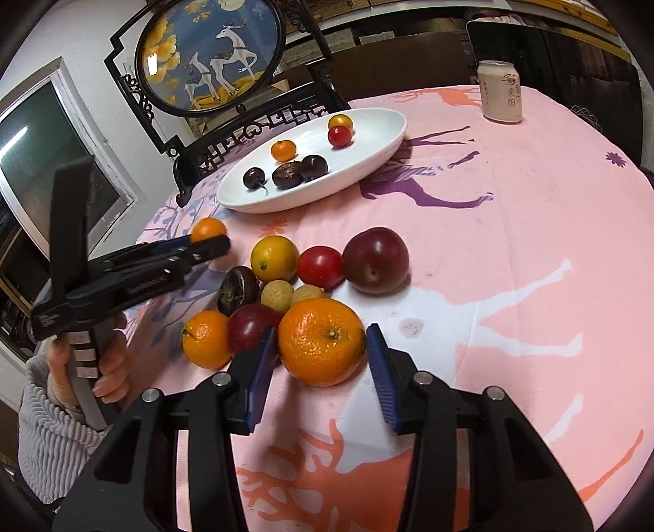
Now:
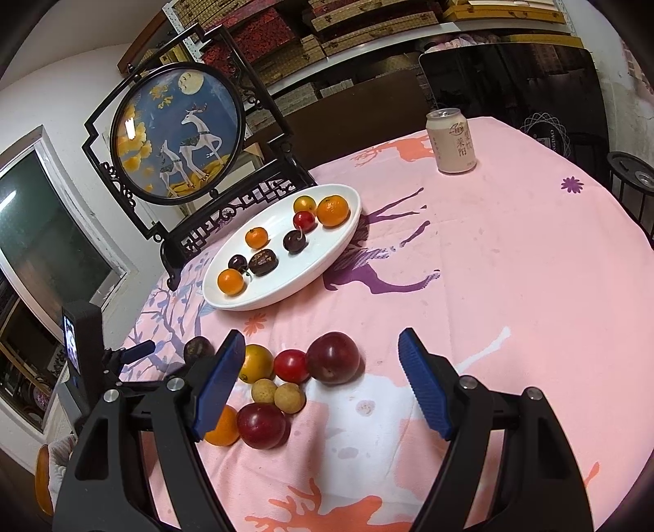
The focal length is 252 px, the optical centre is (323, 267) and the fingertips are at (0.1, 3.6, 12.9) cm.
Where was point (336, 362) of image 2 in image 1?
[384, 261]
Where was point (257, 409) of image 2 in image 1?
[259, 314]
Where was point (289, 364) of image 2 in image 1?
[318, 262]
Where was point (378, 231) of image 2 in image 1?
[423, 152]
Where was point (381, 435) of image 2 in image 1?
[431, 364]
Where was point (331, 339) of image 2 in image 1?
[379, 234]
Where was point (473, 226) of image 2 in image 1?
[525, 165]
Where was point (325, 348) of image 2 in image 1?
[372, 242]
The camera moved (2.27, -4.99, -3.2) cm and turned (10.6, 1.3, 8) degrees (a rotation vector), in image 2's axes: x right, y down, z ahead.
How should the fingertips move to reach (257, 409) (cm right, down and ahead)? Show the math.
Same point in image 1: (259, 314)
Lens distortion: too large to triangulate
Depth: about 15.9 cm
Right of the camera: about -4.8 cm
Down from the camera: about 10.4 cm
From the fingertips = (right, down, depth) - fingertips = (-4.8, 10.4, 15.9) - (0.1, 3.6, 12.9) = (-4.9, 6.8, 3.0) cm
Between the fingers? no
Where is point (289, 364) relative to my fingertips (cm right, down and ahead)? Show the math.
Same point in image 1: (318, 262)
Lens distortion: too large to triangulate
Depth: about 18.9 cm
Right of the camera: about -2.7 cm
Down from the camera: about 7.7 cm
From the fingertips = (right, down, depth) - fingertips = (-2.7, 7.7, 18.9) - (0.1, 3.6, 12.9) = (-2.8, 4.1, 6.0) cm
Between the fingers? no
